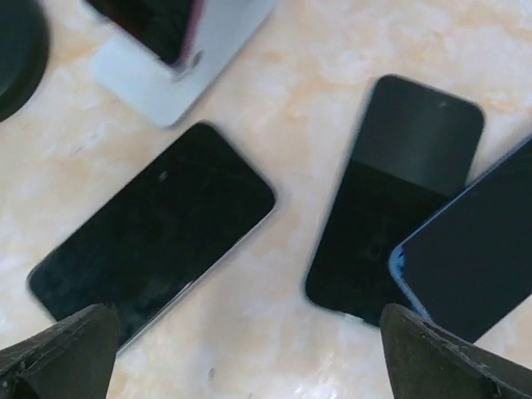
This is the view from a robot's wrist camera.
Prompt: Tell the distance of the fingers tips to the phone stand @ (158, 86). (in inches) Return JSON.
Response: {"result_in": 7.0}

